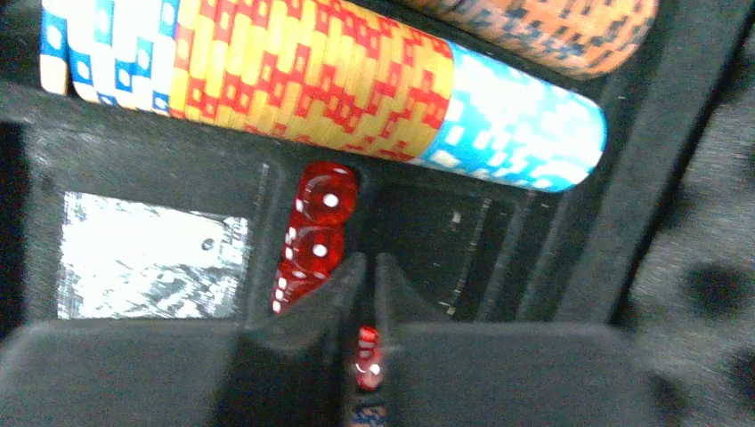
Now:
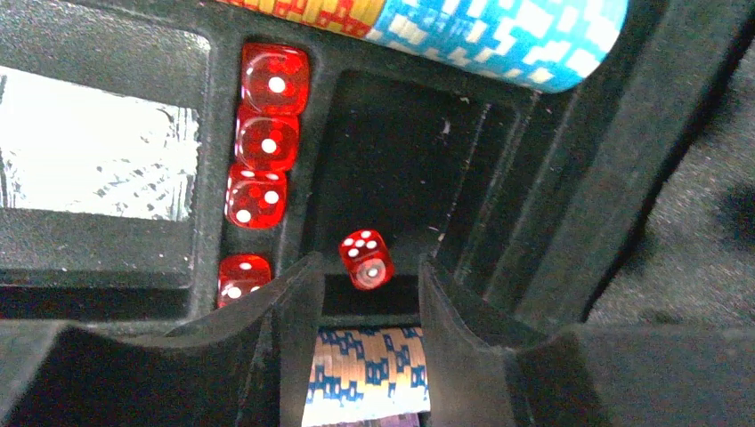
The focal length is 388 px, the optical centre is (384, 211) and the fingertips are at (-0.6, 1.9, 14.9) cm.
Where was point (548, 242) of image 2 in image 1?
[552, 315]
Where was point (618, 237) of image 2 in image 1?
[608, 309]
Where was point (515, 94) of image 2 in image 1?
[515, 193]
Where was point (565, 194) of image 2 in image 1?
[564, 276]
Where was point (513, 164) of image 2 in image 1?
[515, 248]
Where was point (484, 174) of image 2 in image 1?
[490, 256]
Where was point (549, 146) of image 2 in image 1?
[547, 235]
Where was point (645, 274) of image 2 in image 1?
[636, 340]
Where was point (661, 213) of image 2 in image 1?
[639, 287]
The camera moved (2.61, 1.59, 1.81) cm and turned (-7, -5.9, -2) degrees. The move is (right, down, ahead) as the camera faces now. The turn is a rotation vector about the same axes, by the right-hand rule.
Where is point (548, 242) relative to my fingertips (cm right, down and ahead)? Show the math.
Same point in image 1: (552, 315)
Lens distortion: small
With the camera's turn undone = (552, 315) rotated by (7, 5.9, 2) degrees = (593, 276)
Shift in x = 593 - 548 = 45 px
Pixels from centre = 593 - 384 = 209 px
Depth = (focal length × move right - pixels from centre × move ahead) / shift = (388 × 2.61 - 209 × 1.81) / 45 = (1012.68 - 378.29) / 45 = 634.39 / 45 = 14.1 cm
Right of the camera = (x - centre x) × depth / focal length = (548 - 384) × 14.1 / 388 = 6.0 cm
Down from the camera = (y - centre y) × depth / focal length = (242 - 211) × 14.1 / 388 = 1.1 cm
From the fingertips = (right, down, depth) - fingertips = (6.0, 1.1, 14.1) - (-0.6, 1.9, 14.9) = (6.6, -0.8, -0.8) cm
Between the fingers? no
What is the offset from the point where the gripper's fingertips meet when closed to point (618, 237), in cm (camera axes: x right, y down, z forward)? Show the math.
Same point in image 1: (608, 309)
Lens distortion: small
With the camera's turn undone = (608, 309) rotated by (7, 5.9, 2) degrees = (655, 273)
Shift in x = 655 - 618 = 37 px
Pixels from centre = 655 - 384 = 271 px
Depth = (focal length × move right - pixels from centre × move ahead) / shift = (388 × 2.61 - 271 × 1.81) / 37 = (1012.68 - 490.51) / 37 = 522.17 / 37 = 14.1 cm
Right of the camera = (x - centre x) × depth / focal length = (618 - 384) × 14.1 / 388 = 8.5 cm
Down from the camera = (y - centre y) × depth / focal length = (237 - 211) × 14.1 / 388 = 0.9 cm
From the fingertips = (right, down, depth) - fingertips = (8.5, 0.9, 14.1) - (-0.6, 1.9, 14.9) = (9.1, -1.0, -0.8) cm
Between the fingers? no
